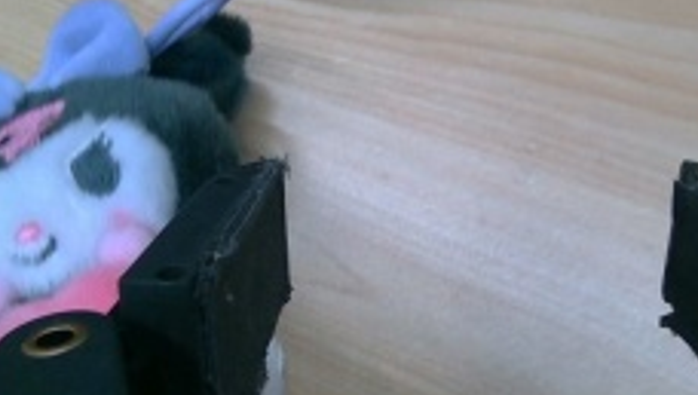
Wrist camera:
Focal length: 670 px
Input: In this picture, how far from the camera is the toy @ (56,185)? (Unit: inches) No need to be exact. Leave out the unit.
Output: 5
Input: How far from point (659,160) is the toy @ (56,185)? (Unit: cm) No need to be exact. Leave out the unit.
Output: 15
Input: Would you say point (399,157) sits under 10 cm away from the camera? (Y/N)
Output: N
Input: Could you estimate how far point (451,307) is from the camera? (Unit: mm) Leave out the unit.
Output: 162
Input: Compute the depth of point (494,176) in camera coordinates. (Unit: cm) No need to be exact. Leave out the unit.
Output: 18
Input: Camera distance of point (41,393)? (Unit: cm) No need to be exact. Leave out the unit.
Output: 6
